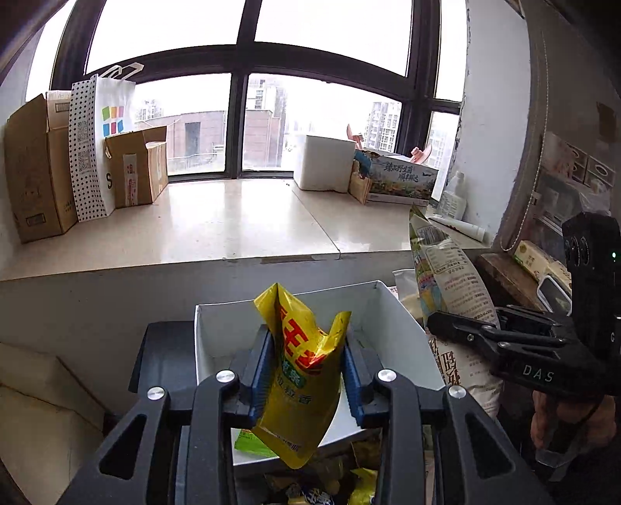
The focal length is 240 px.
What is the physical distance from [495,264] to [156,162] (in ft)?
3.38

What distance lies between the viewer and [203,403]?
0.06m

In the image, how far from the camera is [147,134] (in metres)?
0.59

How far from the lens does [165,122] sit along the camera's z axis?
0.62 m

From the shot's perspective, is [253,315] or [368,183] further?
[368,183]

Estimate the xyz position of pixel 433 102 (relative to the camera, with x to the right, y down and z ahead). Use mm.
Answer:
(530, -694, 706)

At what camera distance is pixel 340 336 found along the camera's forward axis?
10.4 cm

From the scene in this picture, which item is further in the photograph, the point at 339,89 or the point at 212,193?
the point at 339,89

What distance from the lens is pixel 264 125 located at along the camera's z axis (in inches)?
29.62

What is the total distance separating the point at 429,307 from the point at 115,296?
47.4 cm

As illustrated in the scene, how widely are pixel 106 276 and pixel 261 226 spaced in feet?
1.07

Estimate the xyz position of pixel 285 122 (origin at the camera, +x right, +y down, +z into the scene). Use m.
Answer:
(-0.077, -0.545, 0.769)

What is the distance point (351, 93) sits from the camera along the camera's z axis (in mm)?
749

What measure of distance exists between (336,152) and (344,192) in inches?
5.67

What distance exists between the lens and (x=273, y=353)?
0.11 meters

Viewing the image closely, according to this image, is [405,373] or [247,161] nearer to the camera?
[405,373]

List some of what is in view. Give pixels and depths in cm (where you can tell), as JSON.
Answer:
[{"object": "windowsill", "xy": [233, 225], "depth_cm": 47.6}, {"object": "white foam box", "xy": [322, 162], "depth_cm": 68.8}, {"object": "white open box", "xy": [217, 334], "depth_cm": 32.4}, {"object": "dotted paper bag", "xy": [96, 143]}, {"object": "printed carton", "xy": [403, 178], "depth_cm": 71.4}, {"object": "yellow snack packet", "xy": [302, 372], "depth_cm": 10.4}]

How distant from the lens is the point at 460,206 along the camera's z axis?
25.98 inches
